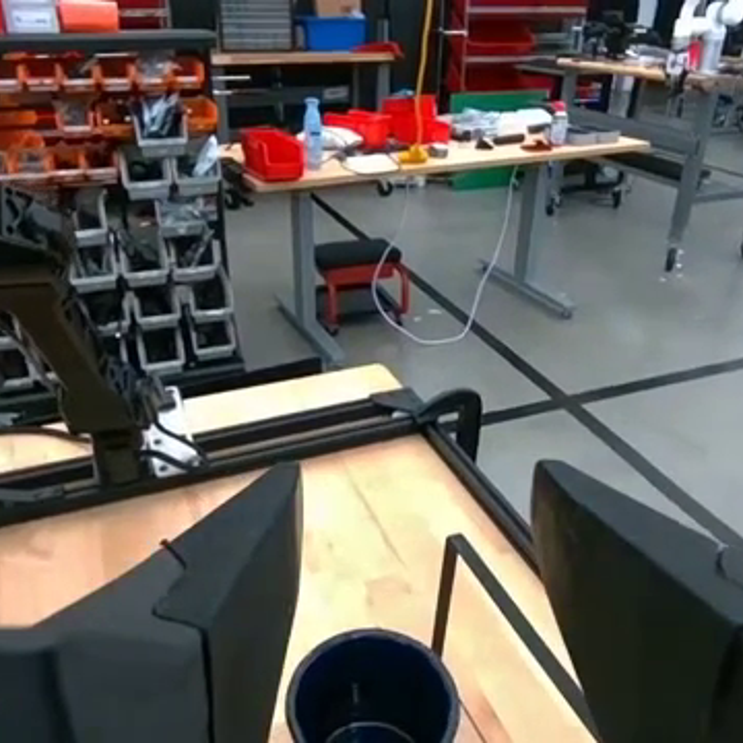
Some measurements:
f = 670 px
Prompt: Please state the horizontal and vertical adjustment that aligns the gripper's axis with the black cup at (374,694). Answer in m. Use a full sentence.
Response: It's 0.005 meters right and 0.304 meters down in the gripper's frame.

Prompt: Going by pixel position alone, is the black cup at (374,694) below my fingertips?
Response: Yes.

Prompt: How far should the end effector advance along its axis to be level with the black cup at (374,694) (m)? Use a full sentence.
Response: Moving straight along its axis, the tool tip reaches the level of the black cup at (374,694) after 0.249 meters.

